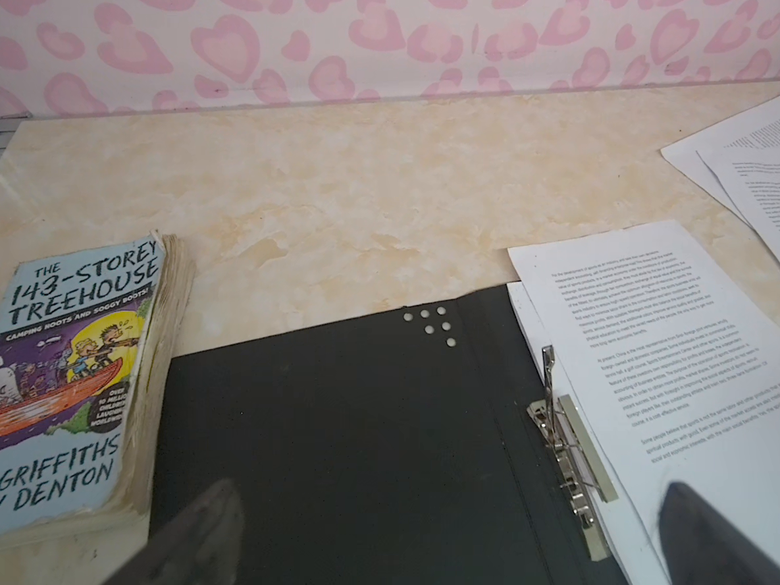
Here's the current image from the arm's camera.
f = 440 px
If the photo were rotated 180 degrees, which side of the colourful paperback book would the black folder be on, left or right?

Left

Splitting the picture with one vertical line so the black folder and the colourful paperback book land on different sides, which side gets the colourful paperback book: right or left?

Left

